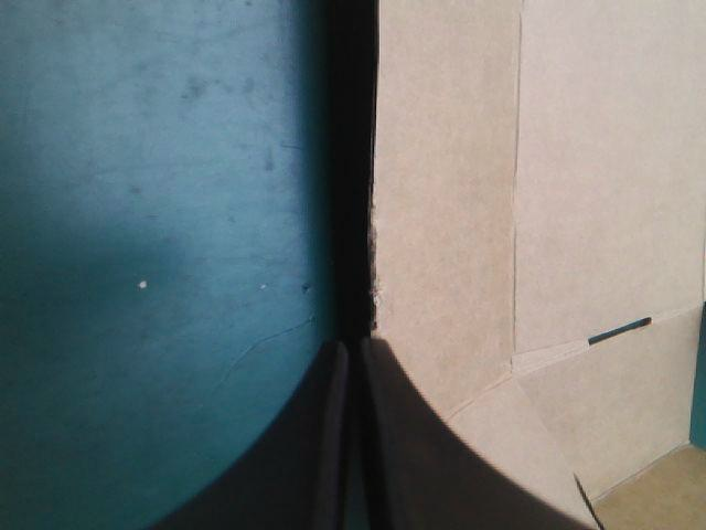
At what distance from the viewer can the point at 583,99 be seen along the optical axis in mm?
299

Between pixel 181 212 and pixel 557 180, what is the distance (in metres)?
0.200

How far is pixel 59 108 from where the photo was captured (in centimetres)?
17.0

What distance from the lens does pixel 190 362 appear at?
0.200 m

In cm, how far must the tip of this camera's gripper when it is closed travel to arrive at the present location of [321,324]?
10.8

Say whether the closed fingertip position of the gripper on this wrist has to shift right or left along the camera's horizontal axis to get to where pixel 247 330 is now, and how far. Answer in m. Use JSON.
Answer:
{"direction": "left", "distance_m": 0.040}

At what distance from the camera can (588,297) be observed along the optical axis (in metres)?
0.320

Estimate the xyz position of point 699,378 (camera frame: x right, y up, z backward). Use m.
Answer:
(0.251, -0.101, -0.395)

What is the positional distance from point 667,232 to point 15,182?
1.189 feet

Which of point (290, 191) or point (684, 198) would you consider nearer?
point (290, 191)

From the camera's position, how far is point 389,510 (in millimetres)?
62

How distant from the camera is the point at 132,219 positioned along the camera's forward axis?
0.184 meters

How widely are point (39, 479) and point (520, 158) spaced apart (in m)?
0.242

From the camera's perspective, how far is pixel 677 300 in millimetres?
373

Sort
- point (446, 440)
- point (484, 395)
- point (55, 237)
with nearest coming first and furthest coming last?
1. point (446, 440)
2. point (55, 237)
3. point (484, 395)

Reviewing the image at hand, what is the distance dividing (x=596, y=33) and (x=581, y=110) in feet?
0.139

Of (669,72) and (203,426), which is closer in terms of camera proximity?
(203,426)

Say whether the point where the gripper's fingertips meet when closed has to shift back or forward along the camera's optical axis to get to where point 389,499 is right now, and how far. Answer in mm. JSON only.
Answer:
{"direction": "back", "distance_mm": 56}

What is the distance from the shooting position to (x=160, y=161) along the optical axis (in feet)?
0.614

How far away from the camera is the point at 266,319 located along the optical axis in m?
0.214

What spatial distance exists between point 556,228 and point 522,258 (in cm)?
3.0

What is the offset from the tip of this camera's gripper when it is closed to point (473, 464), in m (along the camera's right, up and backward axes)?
(0.015, 0.002, 0.048)

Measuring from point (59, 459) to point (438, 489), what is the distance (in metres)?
0.161

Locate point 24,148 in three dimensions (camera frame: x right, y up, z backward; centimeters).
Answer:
(-9.8, 2.7, -16.6)

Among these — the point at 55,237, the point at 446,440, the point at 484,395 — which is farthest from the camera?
the point at 484,395

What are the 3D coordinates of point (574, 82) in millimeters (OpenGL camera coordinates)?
(120, 83, -293)

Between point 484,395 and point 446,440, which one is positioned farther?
point 484,395
